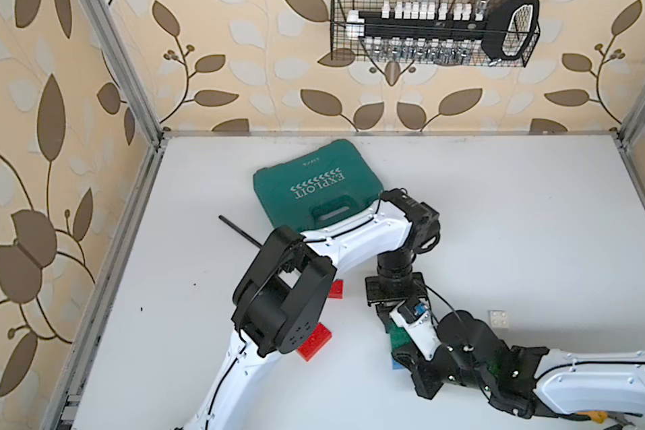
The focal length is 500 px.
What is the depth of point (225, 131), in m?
1.26
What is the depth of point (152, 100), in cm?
119.8
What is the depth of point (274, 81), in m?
1.14
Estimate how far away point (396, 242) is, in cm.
71.0
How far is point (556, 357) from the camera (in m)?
0.62
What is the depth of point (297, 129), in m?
1.26
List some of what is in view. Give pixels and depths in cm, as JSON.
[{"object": "black allen key", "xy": [232, 226], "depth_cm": 106.0}]
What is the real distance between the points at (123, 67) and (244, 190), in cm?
38.1
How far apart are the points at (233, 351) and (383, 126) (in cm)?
76.3
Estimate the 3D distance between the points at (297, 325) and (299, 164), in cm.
58.2
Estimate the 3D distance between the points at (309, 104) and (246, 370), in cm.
73.1
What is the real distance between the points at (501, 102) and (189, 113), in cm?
75.8
